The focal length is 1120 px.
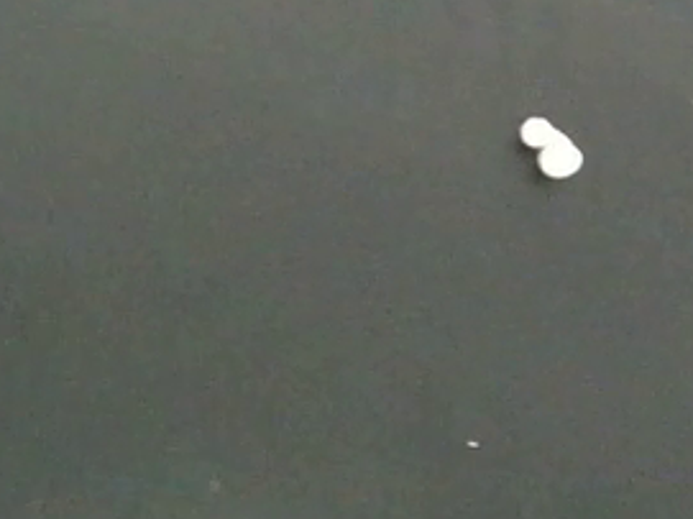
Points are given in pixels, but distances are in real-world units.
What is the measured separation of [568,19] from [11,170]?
27.9 centimetres

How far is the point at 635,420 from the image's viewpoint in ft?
1.36

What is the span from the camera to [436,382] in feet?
1.28

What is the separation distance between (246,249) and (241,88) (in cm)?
7.0

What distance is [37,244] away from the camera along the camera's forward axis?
14.13 inches

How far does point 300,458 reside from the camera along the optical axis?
35.5 cm

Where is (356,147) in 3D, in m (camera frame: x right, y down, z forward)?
(0.005, -0.043, 0.430)

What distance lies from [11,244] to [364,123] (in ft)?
0.48

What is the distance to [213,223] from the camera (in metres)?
0.39

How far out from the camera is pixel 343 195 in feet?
1.36

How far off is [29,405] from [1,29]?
0.461ft

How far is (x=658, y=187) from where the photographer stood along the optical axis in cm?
48.8

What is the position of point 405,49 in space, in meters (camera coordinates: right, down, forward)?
(0.026, -0.089, 0.470)

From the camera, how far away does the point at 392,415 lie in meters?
0.38

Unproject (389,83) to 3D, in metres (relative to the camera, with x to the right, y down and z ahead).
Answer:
(0.019, -0.072, 0.456)

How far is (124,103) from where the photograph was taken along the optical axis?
39.9cm
